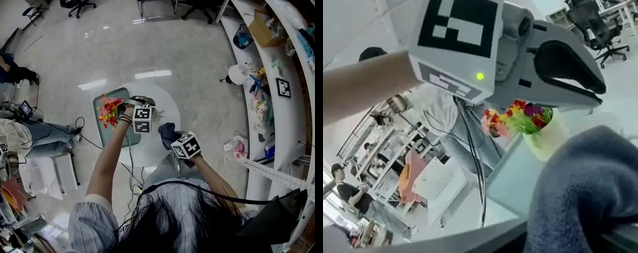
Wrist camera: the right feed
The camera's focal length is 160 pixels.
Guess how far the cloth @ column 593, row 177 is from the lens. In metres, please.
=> The camera is 0.067 metres from the cloth @ column 593, row 177.
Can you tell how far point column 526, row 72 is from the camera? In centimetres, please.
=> 15.1 centimetres from the camera.
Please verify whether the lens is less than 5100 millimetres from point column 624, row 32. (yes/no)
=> Yes
